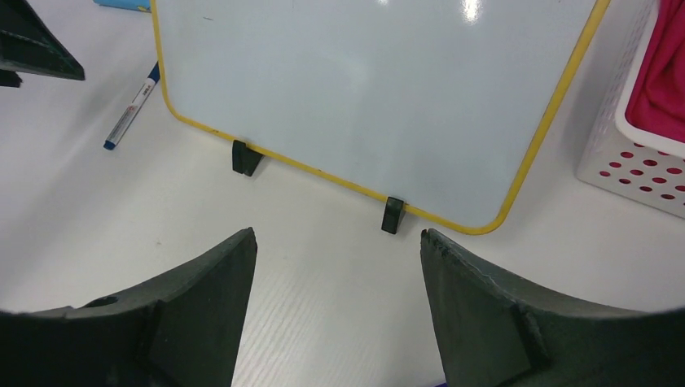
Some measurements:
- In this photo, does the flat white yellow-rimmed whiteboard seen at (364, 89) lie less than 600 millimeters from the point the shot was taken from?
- yes
